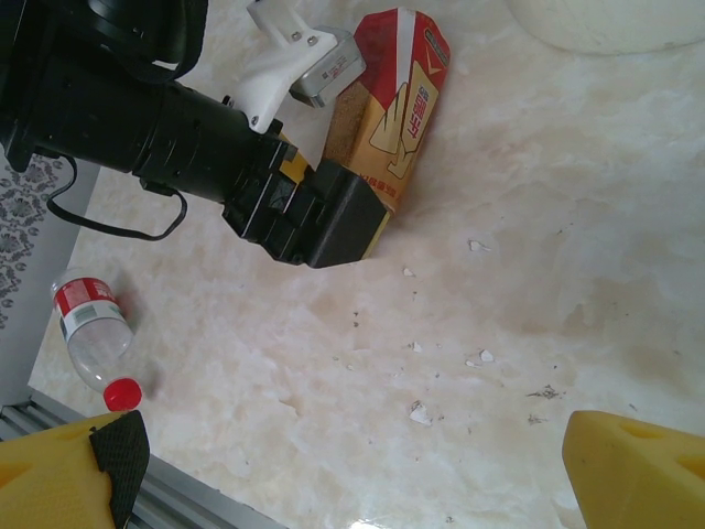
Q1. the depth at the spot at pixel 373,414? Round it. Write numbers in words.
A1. Thirty centimetres

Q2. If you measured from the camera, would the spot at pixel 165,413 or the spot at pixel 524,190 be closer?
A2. The spot at pixel 524,190

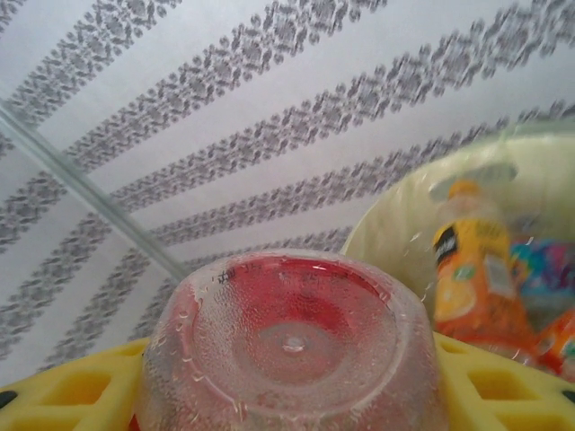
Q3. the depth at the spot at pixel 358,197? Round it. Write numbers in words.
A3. Sixty-four centimetres

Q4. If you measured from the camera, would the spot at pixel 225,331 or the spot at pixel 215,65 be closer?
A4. The spot at pixel 225,331

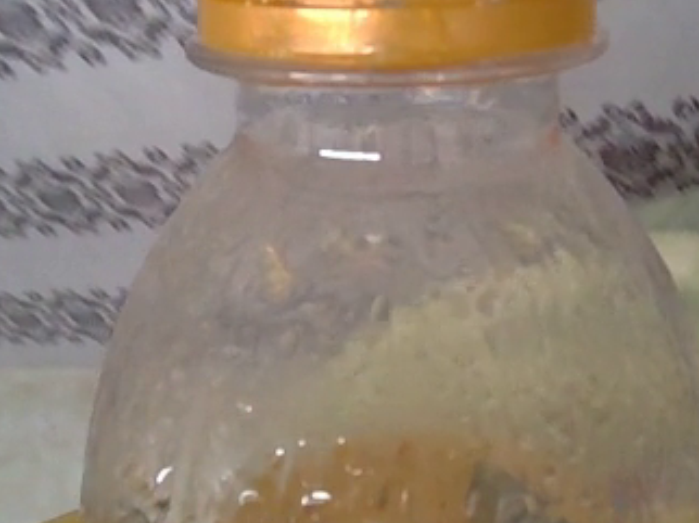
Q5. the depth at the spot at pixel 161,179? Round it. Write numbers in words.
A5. Fifty-three centimetres

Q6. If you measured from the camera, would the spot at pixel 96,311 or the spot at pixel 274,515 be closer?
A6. The spot at pixel 274,515

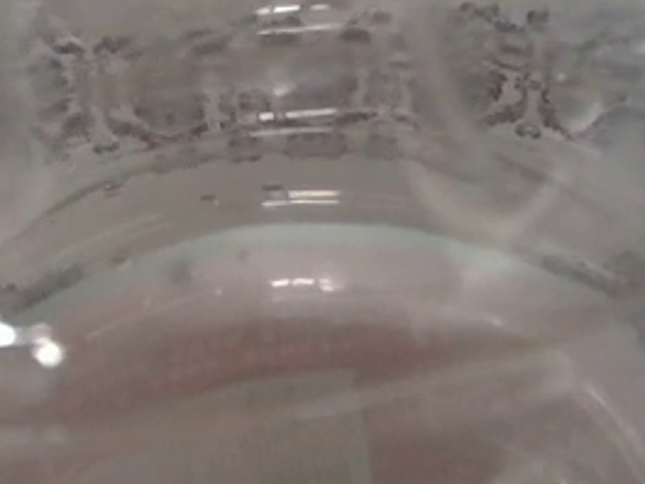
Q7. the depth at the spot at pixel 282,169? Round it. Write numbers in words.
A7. Forty centimetres

